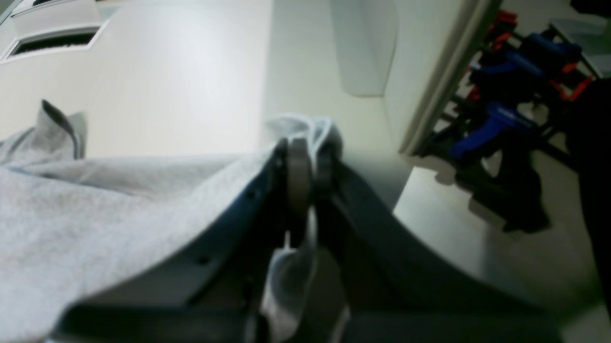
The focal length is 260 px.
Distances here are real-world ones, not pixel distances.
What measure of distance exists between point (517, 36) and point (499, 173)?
0.748 ft

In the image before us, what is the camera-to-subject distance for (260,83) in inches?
15.75

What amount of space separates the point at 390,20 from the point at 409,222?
26.7 cm

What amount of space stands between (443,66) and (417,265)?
21.7 centimetres

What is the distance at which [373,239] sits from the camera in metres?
0.064

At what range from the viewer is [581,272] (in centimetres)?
25.3

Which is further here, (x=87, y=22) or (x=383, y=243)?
(x=87, y=22)

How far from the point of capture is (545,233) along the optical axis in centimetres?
27.6

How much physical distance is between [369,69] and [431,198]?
23.2 centimetres

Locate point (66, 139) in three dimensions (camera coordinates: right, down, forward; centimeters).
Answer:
(-28.9, -3.9, 31.1)

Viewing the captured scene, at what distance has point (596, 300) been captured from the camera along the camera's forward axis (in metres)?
0.239

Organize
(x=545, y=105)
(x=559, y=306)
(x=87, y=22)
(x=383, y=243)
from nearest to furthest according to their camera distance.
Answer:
(x=383, y=243) < (x=559, y=306) < (x=545, y=105) < (x=87, y=22)

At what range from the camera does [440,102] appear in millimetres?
252

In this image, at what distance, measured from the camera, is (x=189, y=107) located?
371 millimetres

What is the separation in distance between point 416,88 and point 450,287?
0.816ft

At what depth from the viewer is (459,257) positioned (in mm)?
262

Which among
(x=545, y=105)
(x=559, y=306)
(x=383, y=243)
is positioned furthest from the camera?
(x=545, y=105)

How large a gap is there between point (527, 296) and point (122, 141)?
1.577 feet

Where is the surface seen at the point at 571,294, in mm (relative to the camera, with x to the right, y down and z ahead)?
(251, 117, 243)

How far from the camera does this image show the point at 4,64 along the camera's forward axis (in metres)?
0.428

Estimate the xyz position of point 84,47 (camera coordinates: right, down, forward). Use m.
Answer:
(-0.388, -0.217, 0.451)

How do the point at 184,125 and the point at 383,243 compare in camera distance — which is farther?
the point at 184,125
